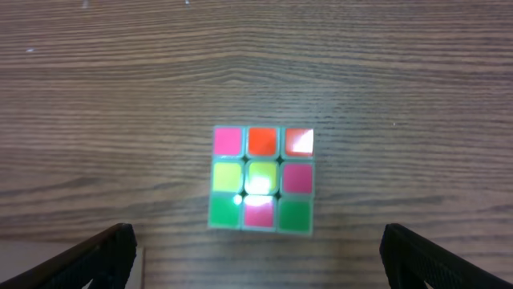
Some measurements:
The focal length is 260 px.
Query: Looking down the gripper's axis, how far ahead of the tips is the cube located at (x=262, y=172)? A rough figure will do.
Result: 5 centimeters
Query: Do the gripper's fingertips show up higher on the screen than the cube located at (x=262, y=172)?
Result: no
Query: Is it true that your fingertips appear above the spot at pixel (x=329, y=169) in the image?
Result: no
